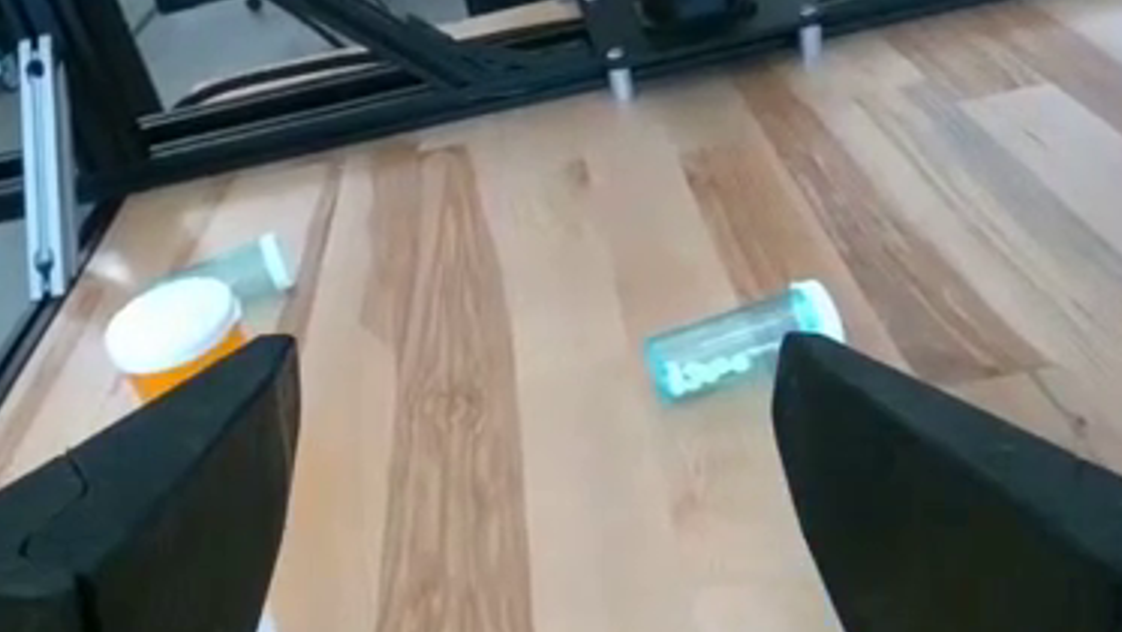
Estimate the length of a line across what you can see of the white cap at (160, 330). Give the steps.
Physical span: about 4.5 cm
Endpoints: (109, 356), (233, 294)
Span in pixels = sqrt((233 - 109)^2 + (356 - 294)^2) = 139 px
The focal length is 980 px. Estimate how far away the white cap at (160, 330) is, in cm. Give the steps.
Depth = focal length * physical span / span in pixels = 980 * 4.5 / 139 = 31.7 cm
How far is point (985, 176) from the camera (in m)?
0.40
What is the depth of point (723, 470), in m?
0.30
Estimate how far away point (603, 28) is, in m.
0.57
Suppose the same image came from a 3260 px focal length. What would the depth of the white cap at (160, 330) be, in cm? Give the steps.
Depth = focal length * physical span / span in pixels = 3260 * 4.5 / 139 = 105.5 cm
